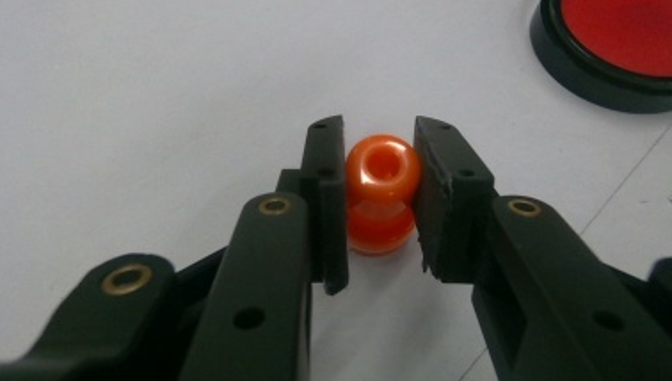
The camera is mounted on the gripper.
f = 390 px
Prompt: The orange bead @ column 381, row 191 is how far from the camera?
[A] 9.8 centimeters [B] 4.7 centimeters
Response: A

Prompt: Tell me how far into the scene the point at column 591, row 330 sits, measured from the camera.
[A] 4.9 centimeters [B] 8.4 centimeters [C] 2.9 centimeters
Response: A

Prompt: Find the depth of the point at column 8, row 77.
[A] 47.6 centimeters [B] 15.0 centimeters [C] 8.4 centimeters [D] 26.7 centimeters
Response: B

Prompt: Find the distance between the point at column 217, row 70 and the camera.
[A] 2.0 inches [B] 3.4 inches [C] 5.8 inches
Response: C

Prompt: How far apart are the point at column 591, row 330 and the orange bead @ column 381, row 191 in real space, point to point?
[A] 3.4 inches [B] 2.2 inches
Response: B

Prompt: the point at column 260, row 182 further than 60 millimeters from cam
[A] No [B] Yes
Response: B

